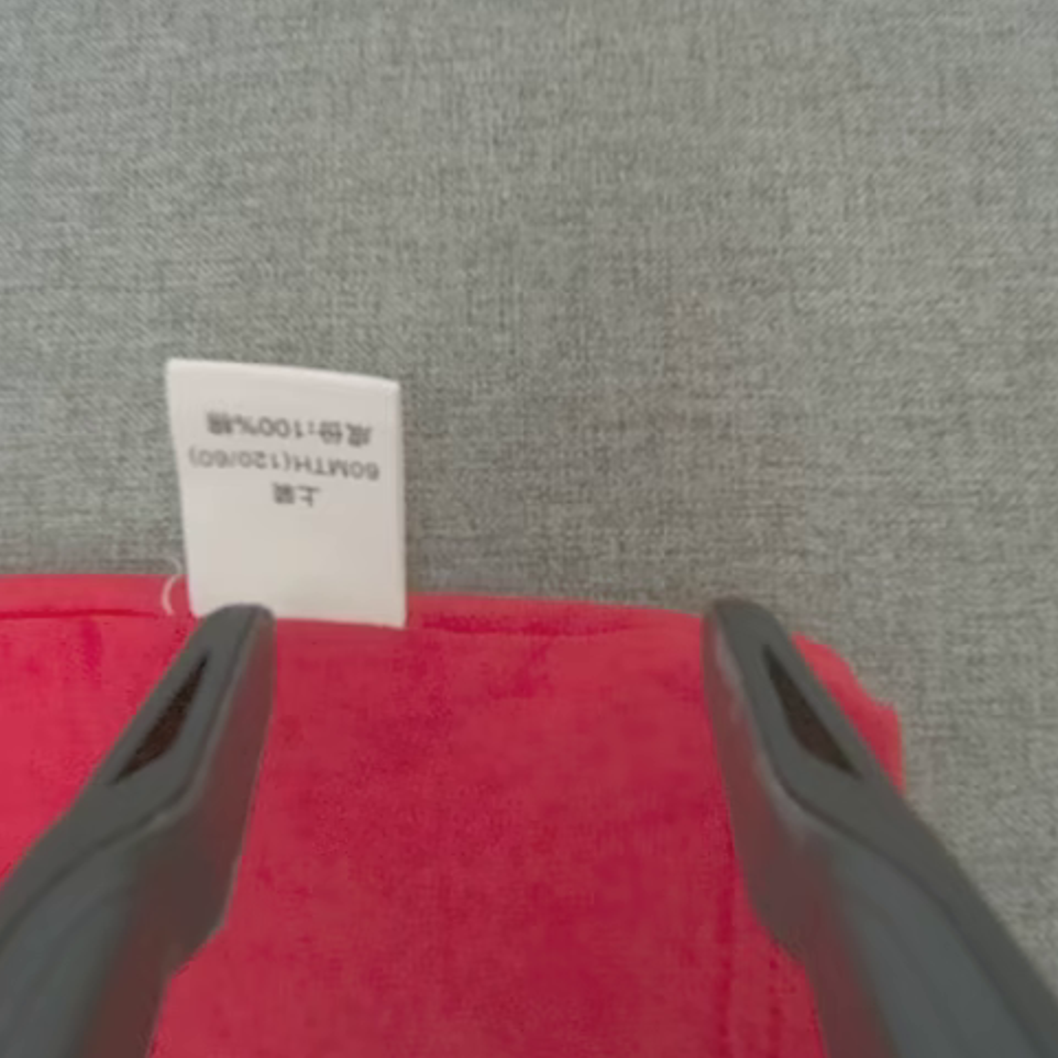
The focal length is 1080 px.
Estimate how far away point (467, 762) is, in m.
0.130
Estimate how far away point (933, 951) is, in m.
0.068
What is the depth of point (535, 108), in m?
0.148
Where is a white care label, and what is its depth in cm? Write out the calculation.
Position in the image: (284, 430)
Edges: (181, 495), (401, 489)
Apparent size = √((401 − 181)² + (495 − 489)²) = 220 px
Real size ≈ 2.4 cm
Distance = focal length × real size ÷ apparent size = 1080 × 2.4 ÷ 220 = 11.8 cm
